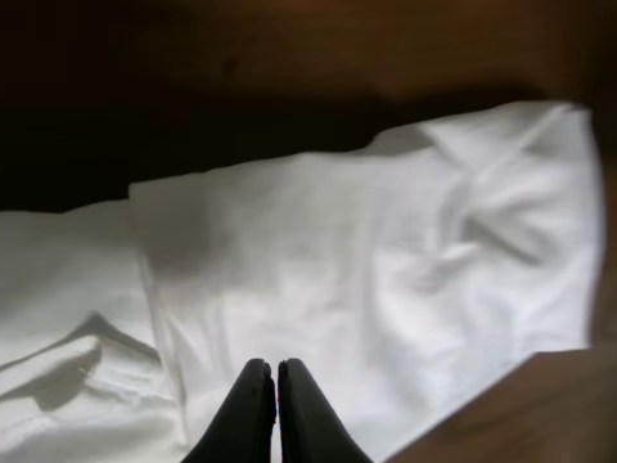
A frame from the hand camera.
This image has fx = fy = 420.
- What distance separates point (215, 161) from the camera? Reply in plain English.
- It's about 15.8 cm away.
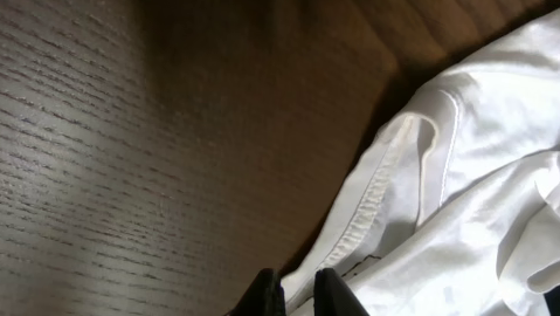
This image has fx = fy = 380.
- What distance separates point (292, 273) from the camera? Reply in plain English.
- It's about 18.4 cm away.
